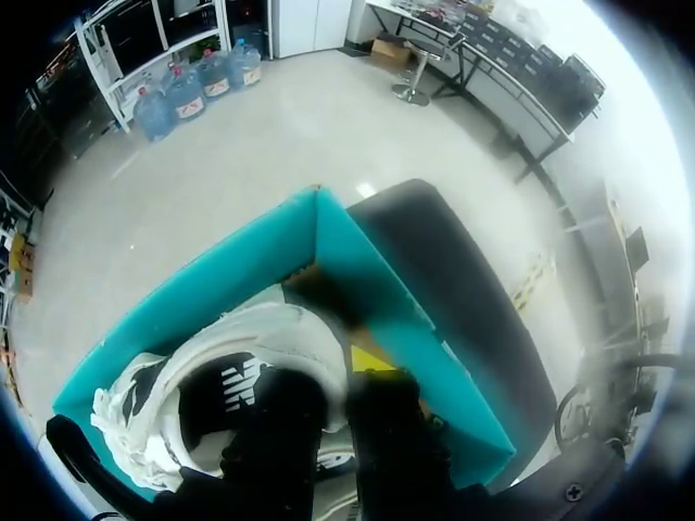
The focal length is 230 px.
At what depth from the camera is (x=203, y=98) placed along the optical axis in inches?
48.65

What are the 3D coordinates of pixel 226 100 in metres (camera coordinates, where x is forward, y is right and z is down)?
(1.386, -0.954, -1.361)

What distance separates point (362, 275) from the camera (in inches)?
6.90

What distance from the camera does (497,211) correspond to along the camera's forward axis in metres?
1.38

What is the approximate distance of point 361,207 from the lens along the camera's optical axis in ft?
1.05

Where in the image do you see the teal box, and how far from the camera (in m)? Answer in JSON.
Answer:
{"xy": [249, 261], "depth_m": 0.166}

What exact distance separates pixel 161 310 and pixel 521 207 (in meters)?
2.17

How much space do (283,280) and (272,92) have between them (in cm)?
192.0

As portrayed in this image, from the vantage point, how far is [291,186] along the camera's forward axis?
1.23 metres

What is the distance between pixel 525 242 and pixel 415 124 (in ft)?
4.16

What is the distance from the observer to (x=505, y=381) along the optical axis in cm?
27.3

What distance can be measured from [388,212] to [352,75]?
7.034ft

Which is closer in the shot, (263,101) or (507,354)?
(507,354)

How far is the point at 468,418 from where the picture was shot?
15.3 cm

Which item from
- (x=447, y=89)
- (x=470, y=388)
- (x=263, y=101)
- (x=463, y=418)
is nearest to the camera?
(x=470, y=388)

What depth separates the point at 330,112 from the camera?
143.9 centimetres

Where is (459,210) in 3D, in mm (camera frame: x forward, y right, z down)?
(1332, 780, -347)

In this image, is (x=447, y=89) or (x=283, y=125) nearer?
(x=283, y=125)
